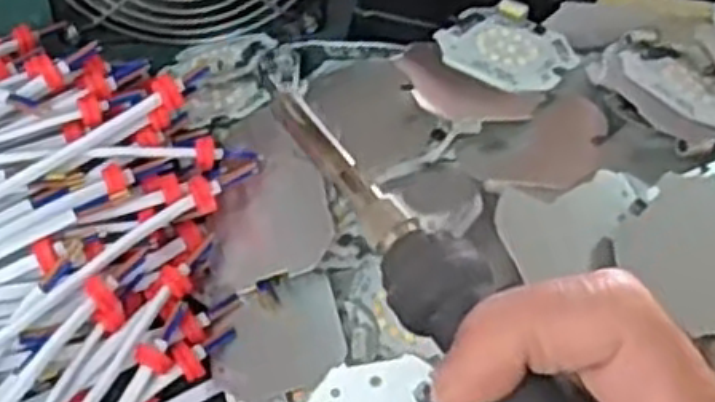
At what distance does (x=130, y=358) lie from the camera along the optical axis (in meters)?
0.332

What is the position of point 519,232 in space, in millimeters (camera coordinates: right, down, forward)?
(50, 9, 337)

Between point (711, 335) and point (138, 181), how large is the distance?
19.0 centimetres

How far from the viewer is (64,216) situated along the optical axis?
1.090ft

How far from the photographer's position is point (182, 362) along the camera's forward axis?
1.100 feet

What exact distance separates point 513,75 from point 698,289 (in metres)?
0.091

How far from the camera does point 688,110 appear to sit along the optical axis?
14.07 inches

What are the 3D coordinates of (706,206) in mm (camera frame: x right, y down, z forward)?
(107, 0, 342)

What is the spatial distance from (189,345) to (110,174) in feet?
0.211

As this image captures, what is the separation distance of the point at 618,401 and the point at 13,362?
0.663 ft

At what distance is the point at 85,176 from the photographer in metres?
0.344

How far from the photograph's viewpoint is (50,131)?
1.135 feet

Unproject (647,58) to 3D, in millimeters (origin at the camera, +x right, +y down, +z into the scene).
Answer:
(102, -53, 382)

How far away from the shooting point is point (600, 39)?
401mm

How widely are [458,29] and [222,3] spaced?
98 mm

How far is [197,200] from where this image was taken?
341mm

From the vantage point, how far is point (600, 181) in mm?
348
